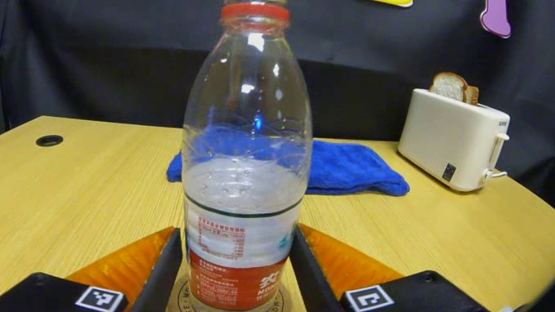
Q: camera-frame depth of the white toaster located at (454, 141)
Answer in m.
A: 0.349
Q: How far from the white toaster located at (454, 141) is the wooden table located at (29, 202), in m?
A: 0.578
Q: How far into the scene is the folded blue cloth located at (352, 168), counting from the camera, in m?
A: 0.376
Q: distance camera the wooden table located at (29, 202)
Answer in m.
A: 0.183
